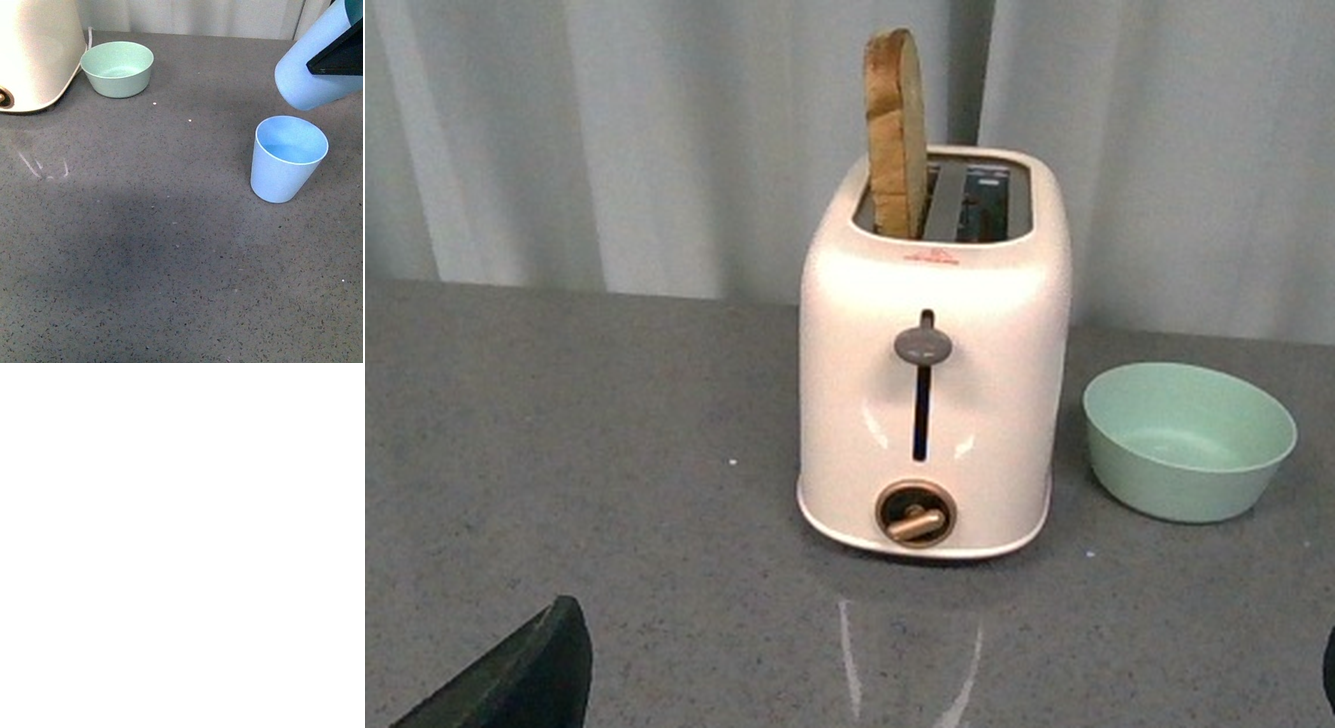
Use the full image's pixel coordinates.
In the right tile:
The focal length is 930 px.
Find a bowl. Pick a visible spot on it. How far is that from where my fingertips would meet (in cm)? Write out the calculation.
Where the fingertips would meet: at (948, 637), depth ~ 10.2 cm
Bowl: at (1192, 441), depth ~ 58.7 cm
Forward = object depth - fingertip depth = 58.7 - 10.2 = 48.5 cm
Right of the fingertips ~ 19.7 cm
Down from the fingertips ~ -2.2 cm
Total distance = sqrt(forward**2 + right**2 + down**2) = sqrt(48.5**2 + 19.7**2 + (-2.2)**2) = 52.4 cm
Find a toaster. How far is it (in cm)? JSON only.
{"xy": [937, 394], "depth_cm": 41.6}
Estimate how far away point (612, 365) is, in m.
0.675
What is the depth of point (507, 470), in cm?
55.4
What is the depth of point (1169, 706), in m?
0.403
